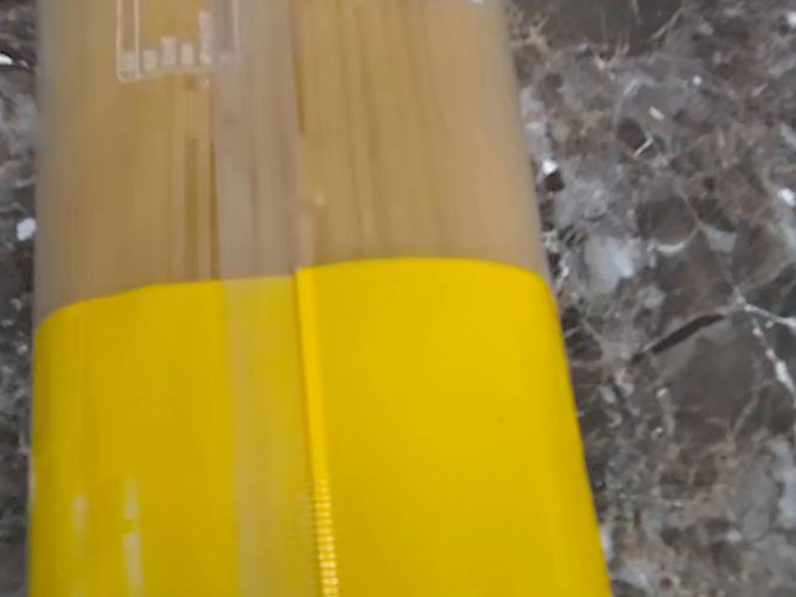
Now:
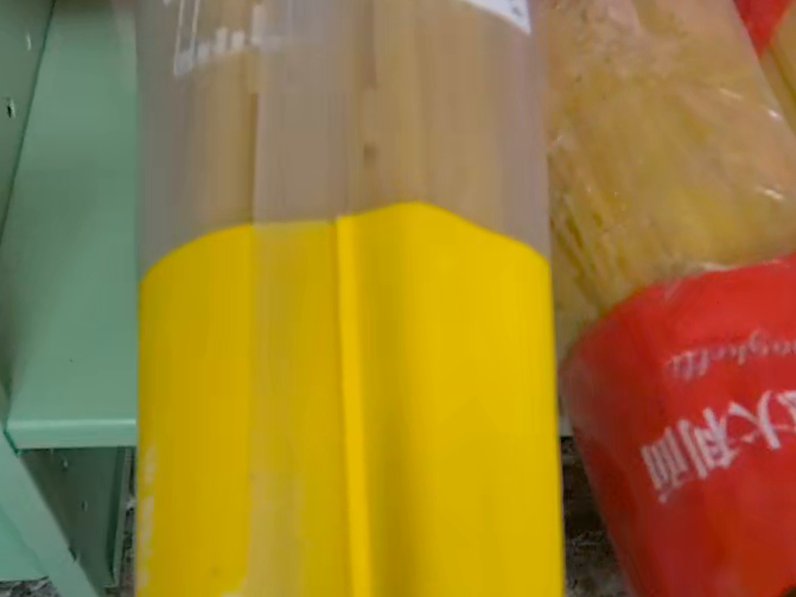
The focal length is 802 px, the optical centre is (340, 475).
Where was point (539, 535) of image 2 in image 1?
moved
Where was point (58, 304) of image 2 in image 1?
out of view
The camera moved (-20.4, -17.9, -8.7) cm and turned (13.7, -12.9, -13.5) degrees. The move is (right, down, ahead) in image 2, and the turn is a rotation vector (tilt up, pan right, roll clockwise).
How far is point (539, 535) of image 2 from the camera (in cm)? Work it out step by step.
Same point in image 1: it moved, so can't triangulate
Depth ≈ 7.7 cm
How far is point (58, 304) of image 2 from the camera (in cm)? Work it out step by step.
Same point in image 1: out of view, so can't triangulate
Depth ≈ 21.0 cm
